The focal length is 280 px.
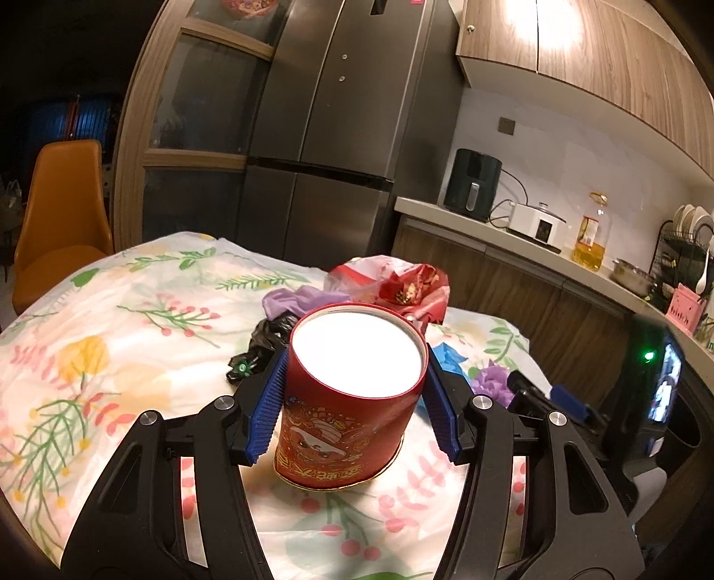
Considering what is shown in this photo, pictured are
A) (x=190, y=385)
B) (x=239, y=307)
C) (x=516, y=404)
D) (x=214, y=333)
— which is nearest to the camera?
(x=516, y=404)

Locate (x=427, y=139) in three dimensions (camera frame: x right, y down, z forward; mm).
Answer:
(294, -578, 948)

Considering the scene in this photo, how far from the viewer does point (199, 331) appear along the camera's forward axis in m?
0.244

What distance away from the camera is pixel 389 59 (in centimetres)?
66.5

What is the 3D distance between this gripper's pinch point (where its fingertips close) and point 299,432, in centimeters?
4.8

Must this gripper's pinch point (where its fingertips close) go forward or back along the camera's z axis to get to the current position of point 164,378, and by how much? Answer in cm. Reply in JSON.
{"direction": "forward", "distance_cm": 4.2}

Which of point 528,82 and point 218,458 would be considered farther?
point 528,82

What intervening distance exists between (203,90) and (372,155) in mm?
818

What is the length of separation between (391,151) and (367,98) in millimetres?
216

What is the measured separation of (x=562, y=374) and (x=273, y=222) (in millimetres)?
1272

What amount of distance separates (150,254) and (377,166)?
0.676 metres

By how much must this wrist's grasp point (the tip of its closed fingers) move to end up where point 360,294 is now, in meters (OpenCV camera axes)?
(0.006, -0.025, 0.130)

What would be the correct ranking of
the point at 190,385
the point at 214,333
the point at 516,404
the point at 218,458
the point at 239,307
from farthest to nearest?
the point at 239,307 → the point at 214,333 → the point at 190,385 → the point at 516,404 → the point at 218,458

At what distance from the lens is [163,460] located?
50mm

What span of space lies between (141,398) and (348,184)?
84.1 cm

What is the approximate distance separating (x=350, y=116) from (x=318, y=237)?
448 millimetres

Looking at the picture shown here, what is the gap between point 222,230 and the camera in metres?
1.225

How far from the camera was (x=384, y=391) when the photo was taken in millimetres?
83

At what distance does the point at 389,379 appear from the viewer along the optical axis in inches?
3.43

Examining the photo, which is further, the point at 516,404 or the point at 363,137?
the point at 363,137

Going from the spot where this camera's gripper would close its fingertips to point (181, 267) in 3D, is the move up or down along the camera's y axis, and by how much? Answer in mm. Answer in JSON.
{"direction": "up", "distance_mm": 60}

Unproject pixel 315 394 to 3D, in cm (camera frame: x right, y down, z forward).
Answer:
(-1.3, 3.6, 8.4)

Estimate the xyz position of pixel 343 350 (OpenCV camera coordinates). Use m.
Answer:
(-0.004, 0.024, 0.096)

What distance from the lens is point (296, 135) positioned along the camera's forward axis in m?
0.919

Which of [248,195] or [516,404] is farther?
[248,195]

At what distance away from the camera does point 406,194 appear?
0.972 meters

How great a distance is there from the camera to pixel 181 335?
22.8 cm
